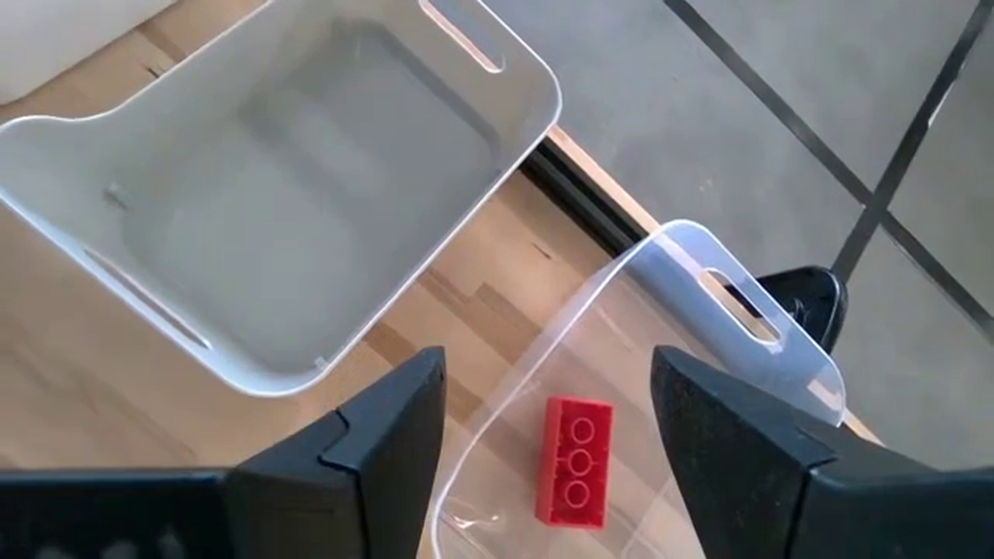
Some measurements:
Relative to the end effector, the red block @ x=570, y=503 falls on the right.
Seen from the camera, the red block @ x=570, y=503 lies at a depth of 260 millimeters.
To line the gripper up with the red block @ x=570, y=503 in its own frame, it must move 144 millimeters down.
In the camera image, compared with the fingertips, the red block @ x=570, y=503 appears lower.
